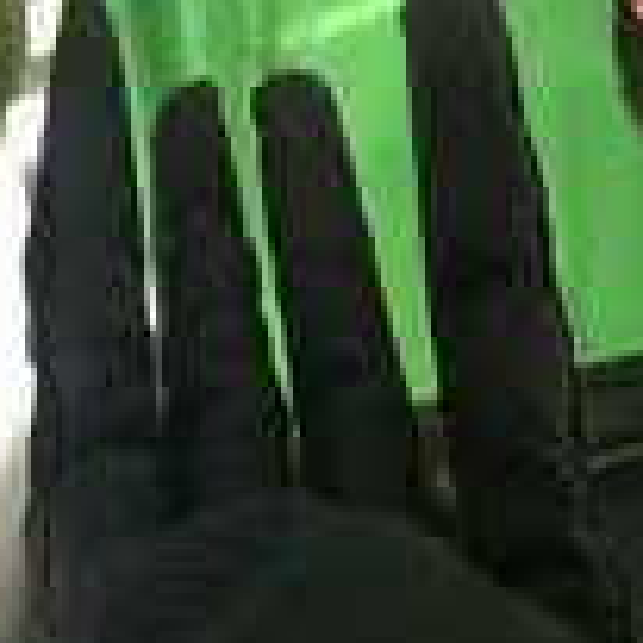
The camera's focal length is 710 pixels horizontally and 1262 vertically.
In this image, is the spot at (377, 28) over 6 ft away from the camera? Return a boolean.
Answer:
false
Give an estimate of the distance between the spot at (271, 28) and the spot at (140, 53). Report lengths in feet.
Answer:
0.8
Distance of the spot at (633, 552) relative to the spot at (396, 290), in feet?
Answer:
4.6
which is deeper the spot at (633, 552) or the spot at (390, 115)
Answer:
spot at (633, 552)
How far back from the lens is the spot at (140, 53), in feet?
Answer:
4.4
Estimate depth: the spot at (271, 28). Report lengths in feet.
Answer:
4.5
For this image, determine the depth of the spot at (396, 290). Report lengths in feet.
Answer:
5.1
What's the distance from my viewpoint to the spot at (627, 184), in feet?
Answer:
4.6
